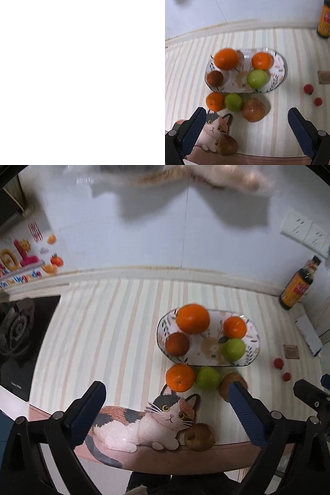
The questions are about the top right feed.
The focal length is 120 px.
Input: Tell me which of the oval patterned plate at 280,69 and the reddish apple at 253,110 sits nearer to the lens.
Output: reddish apple
Input: What width must the gripper clear to close on the reddish apple at 253,110, in centimeters? Leave out the unit.
Output: 6.5
Input: Across, is the green apple at 257,78 bigger than 10 cm? Return a boolean.
Output: False
